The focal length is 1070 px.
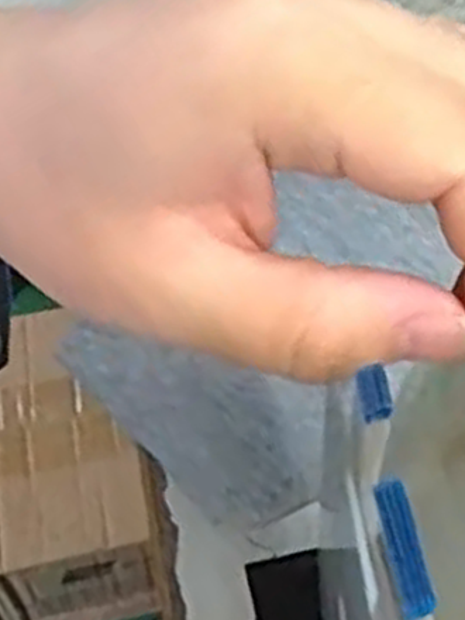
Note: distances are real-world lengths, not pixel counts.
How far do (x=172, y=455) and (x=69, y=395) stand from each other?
2.652ft

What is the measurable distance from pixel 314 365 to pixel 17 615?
0.97 metres

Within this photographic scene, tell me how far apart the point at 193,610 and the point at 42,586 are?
786 millimetres

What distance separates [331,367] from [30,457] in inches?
36.29

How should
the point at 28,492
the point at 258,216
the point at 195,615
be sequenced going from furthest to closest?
the point at 28,492 → the point at 195,615 → the point at 258,216

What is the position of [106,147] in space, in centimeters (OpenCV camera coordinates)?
(-2.2, -2.8, 18.6)

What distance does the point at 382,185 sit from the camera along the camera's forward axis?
175mm

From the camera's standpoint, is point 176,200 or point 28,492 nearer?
point 176,200

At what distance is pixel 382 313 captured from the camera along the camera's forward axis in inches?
7.33

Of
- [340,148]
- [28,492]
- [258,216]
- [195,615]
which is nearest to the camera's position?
[340,148]

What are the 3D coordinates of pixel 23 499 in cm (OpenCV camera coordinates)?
(-19.7, 17.9, 105.7)

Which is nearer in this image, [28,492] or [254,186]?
[254,186]

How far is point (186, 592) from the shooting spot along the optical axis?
0.31 m

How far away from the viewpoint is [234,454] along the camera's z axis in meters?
0.33

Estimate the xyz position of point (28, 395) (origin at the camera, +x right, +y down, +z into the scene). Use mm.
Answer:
(-205, 85, 1122)

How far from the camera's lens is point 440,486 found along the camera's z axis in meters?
0.22

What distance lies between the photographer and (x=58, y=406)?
1120 mm

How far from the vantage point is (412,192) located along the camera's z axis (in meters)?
0.18

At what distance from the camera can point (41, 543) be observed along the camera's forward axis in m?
1.03

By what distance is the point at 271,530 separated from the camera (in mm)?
322

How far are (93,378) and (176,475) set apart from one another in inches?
2.01

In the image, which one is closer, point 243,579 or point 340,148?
point 340,148
